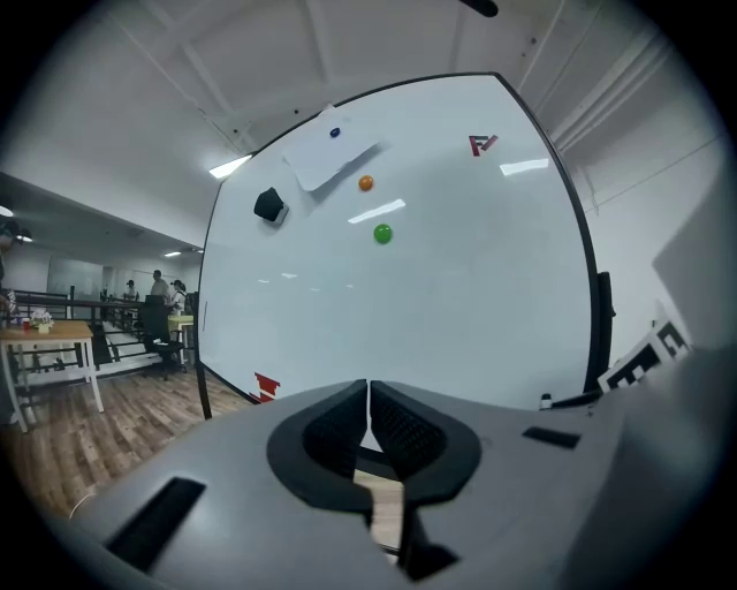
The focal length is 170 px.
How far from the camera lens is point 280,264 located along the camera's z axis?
1.251 ft

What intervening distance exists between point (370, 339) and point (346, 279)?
0.113 metres

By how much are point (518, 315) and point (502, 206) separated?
0.544ft

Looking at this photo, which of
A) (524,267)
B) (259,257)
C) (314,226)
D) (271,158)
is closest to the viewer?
(524,267)

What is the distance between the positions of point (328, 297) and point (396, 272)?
0.134m

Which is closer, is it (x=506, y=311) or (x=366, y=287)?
(x=506, y=311)

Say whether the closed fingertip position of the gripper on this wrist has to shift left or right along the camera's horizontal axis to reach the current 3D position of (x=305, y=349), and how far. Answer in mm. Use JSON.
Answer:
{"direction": "left", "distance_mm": 134}

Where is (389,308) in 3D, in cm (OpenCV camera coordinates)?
(3.4, 2.1, 27.3)

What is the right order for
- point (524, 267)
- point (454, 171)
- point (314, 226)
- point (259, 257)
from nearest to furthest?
point (524, 267) → point (454, 171) → point (314, 226) → point (259, 257)

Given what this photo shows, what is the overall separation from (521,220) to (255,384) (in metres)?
0.680

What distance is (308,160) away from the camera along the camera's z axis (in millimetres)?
380

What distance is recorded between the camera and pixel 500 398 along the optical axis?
0.640 feet

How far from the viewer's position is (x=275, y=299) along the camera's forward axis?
379mm

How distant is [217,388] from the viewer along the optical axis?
174.3 centimetres

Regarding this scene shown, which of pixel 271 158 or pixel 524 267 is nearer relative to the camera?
pixel 524 267

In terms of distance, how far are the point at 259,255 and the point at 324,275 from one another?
23.9cm

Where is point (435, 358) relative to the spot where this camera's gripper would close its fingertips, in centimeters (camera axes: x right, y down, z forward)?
(9.2, 4.1, 12.9)

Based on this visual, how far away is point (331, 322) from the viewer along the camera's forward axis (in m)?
0.314

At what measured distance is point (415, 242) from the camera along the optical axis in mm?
265

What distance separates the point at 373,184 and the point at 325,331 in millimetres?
295

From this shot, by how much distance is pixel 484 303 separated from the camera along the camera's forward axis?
219 mm

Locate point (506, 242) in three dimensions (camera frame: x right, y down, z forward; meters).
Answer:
(0.202, -0.077, 0.211)

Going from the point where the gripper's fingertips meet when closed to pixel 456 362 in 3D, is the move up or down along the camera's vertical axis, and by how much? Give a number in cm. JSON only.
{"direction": "down", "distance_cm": 4.4}

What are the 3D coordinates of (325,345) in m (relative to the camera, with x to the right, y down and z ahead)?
(-0.080, 0.094, 0.316)

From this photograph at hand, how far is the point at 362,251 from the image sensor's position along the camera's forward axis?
0.300 metres

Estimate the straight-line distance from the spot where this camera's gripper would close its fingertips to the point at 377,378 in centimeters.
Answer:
18.3

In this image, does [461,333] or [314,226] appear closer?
[461,333]
